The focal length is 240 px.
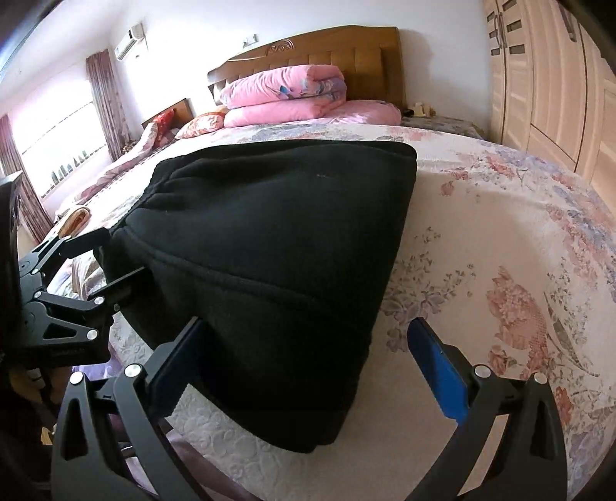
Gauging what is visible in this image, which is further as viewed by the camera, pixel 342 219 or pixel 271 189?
pixel 271 189

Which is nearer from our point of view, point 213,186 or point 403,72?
point 213,186

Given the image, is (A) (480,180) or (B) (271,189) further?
(A) (480,180)

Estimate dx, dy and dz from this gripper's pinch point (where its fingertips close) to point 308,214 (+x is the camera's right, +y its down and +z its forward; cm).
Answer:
(-0.2, -6.0, 0.7)

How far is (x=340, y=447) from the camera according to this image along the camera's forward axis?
93 millimetres

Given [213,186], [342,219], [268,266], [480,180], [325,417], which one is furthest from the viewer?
[480,180]

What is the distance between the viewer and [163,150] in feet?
4.77

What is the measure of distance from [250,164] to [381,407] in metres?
0.23

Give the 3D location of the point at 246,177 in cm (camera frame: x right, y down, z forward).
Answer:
(-5.9, -7.4, 21.2)

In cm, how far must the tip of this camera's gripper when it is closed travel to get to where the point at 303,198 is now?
7.8

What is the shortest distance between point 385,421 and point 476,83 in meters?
1.81

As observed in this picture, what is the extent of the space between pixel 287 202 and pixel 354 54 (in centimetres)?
161.7

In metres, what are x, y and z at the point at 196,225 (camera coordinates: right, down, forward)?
(-0.080, -0.021, 0.153)

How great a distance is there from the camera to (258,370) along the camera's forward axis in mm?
88

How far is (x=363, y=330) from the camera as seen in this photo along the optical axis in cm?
9.5

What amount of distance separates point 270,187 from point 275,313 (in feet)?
0.38

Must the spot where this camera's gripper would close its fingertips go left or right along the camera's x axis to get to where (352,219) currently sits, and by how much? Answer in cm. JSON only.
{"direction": "right", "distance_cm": 2.3}

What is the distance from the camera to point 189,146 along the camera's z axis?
1203 mm

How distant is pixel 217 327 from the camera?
0.331 feet

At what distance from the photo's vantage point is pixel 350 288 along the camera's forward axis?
10.0 centimetres

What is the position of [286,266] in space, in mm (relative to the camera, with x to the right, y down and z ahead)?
(-11, 5, 107)

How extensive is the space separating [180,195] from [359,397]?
228mm

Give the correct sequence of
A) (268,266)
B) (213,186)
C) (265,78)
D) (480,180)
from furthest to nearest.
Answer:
1. (265,78)
2. (480,180)
3. (213,186)
4. (268,266)

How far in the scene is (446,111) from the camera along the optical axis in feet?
3.96

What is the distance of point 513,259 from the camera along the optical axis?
0.495 feet

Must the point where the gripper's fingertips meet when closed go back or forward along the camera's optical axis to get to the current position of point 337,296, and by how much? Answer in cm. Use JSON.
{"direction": "back", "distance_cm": 3.3}

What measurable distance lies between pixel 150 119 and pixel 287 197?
12.631 feet
